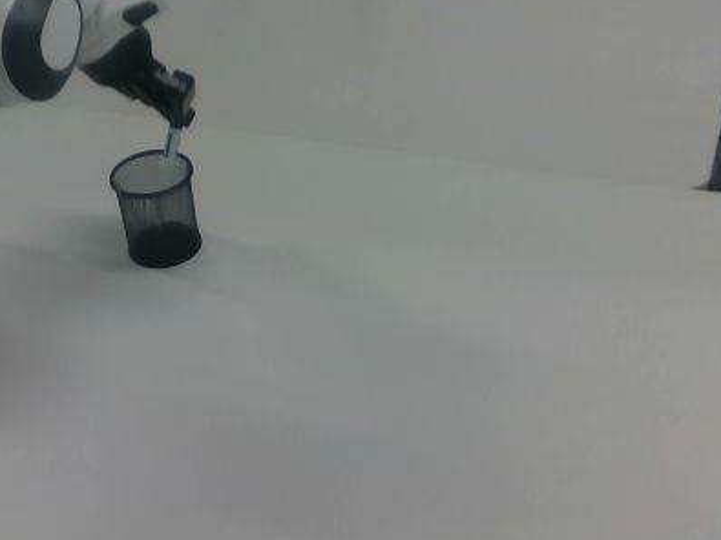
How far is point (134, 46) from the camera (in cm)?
105.5
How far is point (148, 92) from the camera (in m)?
1.114
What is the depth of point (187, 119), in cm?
116.9
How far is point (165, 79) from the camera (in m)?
1.089
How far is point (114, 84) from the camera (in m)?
1.074
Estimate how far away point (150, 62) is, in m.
1.077
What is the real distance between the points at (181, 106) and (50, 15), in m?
0.236
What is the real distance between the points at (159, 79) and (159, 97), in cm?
4.2
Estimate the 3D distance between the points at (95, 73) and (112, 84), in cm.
2.3
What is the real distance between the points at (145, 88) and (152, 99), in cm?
1.7
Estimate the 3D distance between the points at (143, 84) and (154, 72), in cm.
2.4
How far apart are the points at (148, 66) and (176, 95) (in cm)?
3.9
